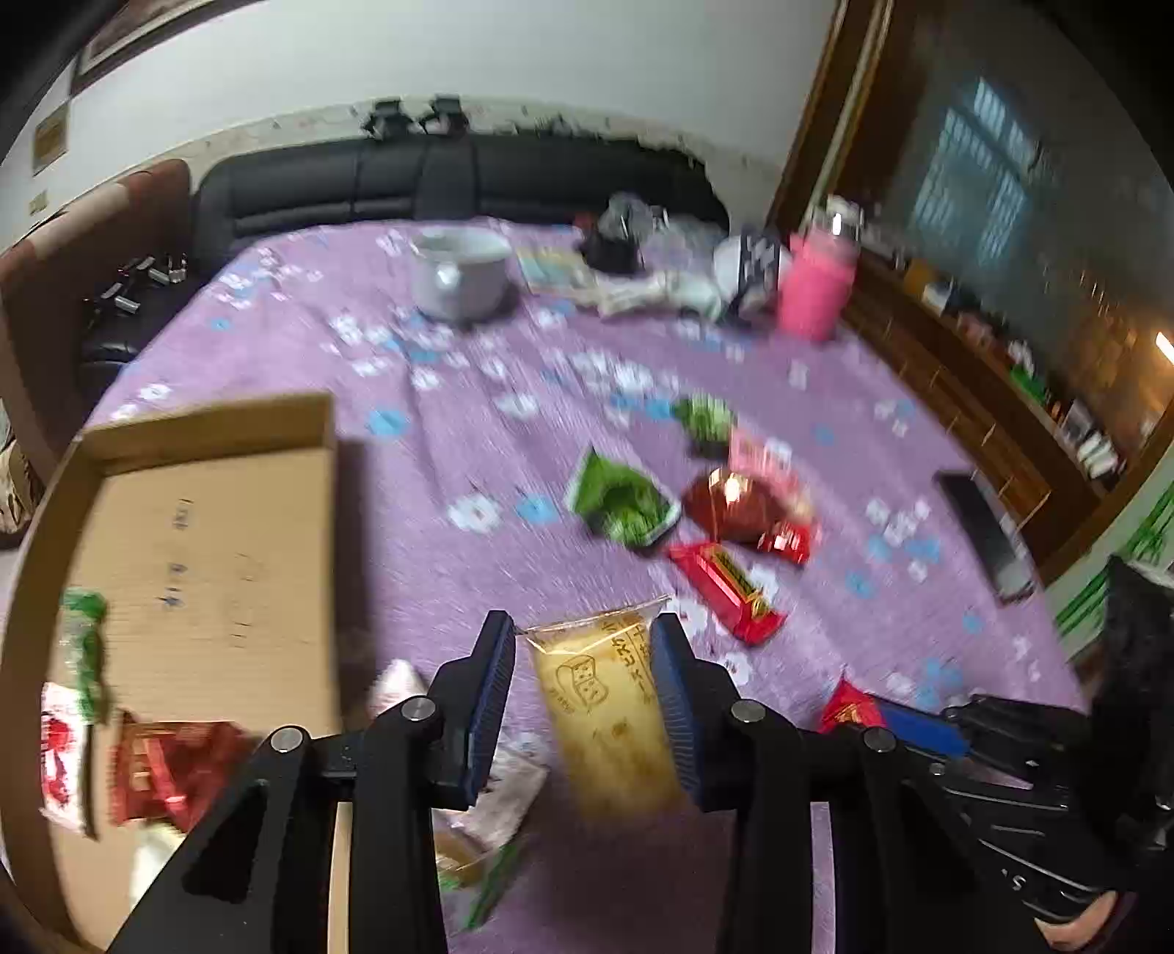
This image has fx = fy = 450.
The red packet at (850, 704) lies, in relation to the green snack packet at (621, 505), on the right side of it in the image.
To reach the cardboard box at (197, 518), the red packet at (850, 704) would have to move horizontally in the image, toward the left.
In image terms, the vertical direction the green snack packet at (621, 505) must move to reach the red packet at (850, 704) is down.
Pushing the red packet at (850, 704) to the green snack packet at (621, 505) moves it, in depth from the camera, farther
